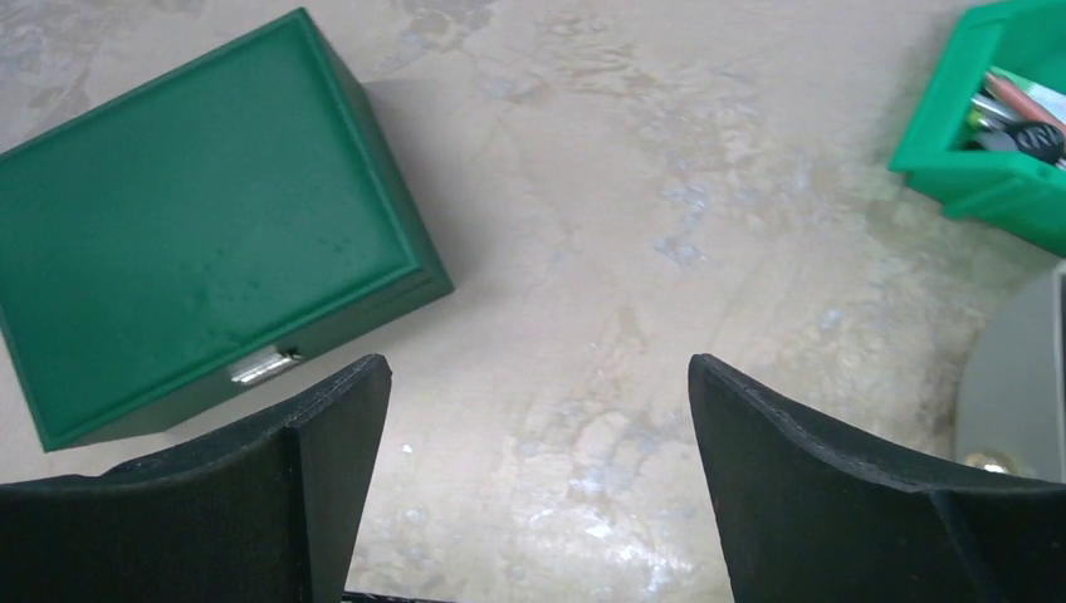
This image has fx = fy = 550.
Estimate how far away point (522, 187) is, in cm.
38.3
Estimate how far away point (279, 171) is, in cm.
29.8
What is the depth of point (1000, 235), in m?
0.363
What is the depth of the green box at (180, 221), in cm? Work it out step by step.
Real size: about 18.1 cm
Edges: (121, 97), (257, 381)
Size in the image = sqrt((257 - 121)^2 + (381 - 97)^2) = 315 px
Depth = focal length * real size / size in the image = 550 * 18.1 / 315 = 31.6 cm
